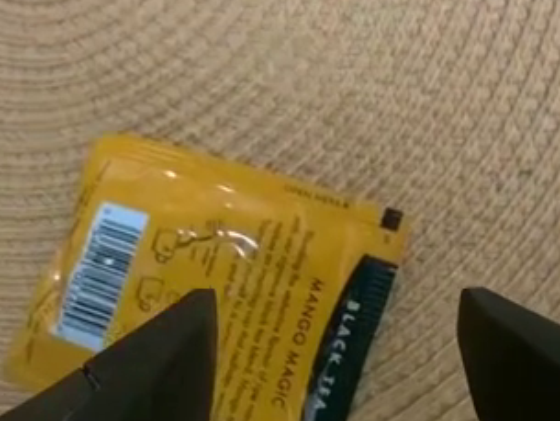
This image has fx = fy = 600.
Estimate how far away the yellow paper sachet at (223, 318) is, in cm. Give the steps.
Real size ≈ 7.1 cm
Edges: (52, 262), (362, 364)
Apparent size = sqrt((362 - 52)^2 + (364 - 262)^2) = 326 px
Distance = focal length * real size / apparent size = 600 * 7.1 / 326 = 13.1 cm
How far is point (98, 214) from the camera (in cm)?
13.0
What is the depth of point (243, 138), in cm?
13.7
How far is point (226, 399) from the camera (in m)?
0.12
